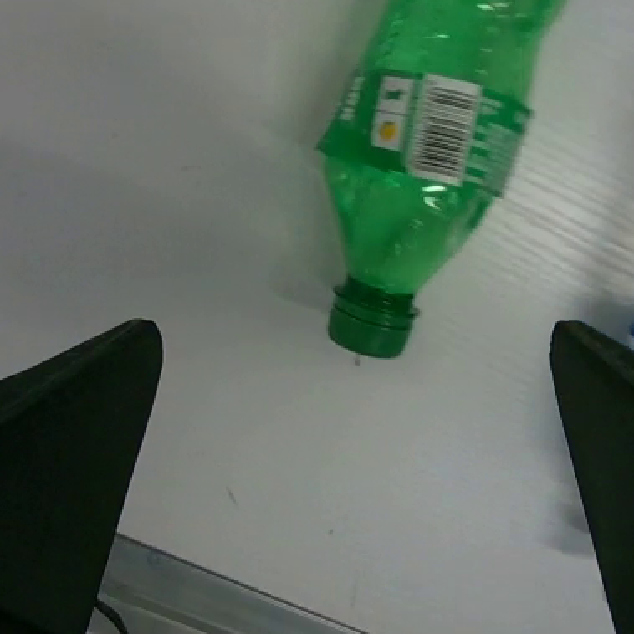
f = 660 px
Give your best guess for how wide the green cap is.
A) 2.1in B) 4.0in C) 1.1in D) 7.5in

C)

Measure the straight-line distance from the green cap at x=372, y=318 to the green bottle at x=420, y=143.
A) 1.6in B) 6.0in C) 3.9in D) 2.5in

D)

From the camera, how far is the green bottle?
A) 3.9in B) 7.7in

B)

